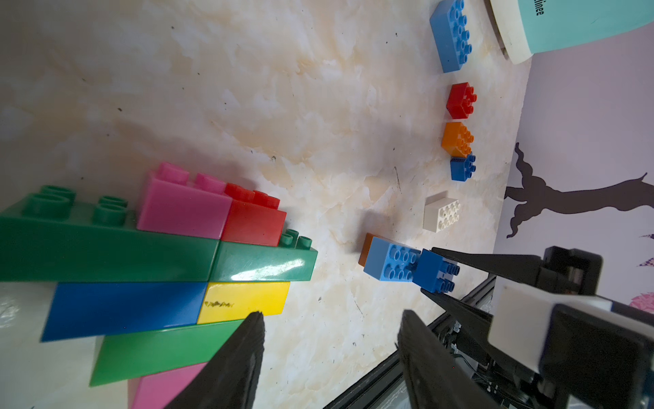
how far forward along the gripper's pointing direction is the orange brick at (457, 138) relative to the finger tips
23.7 cm.
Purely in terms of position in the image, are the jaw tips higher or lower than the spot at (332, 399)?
Higher.
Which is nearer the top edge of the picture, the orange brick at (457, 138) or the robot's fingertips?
The orange brick at (457, 138).
